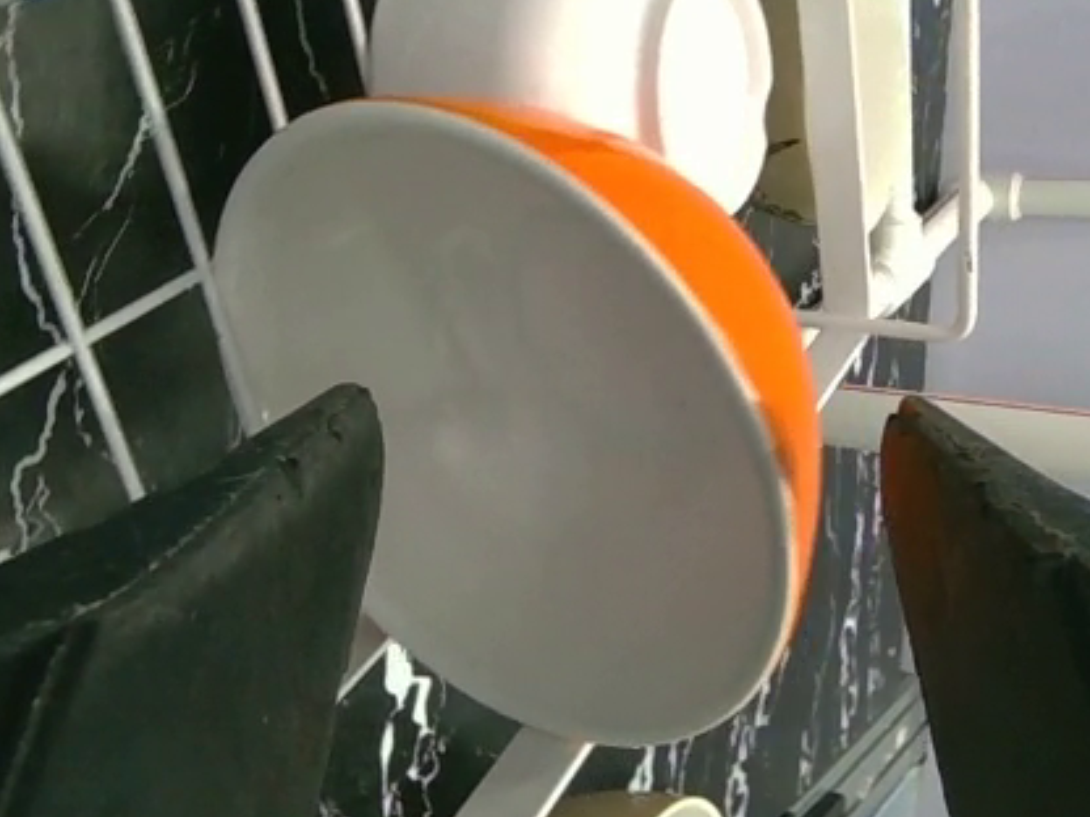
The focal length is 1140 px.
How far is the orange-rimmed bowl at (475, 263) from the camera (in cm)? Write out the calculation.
Physical size: about 10.4 cm
Edges: (355, 102), (738, 709)
Size in the image = sqrt((738 - 355)^2 + (709 - 102)^2) = 718 px
Distance = focal length * physical size / size in the image = 1140 * 10.4 / 718 = 16.5 cm
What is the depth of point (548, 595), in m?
0.183
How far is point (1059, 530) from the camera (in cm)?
9.6
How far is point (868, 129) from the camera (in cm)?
46.8
